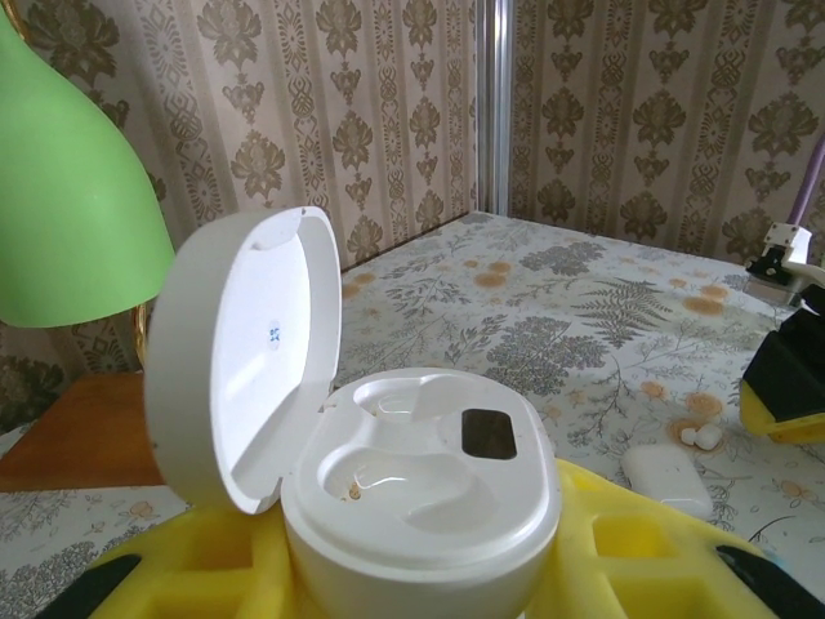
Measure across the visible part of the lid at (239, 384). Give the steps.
Actual size ≈ 3.6 cm
Endpoints: (227, 506), (257, 212)
Size in the image = √((257 - 227)² + (506 - 212)²) = 296 px
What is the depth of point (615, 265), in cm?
64.6
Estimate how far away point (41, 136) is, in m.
0.202
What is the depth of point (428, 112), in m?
0.735
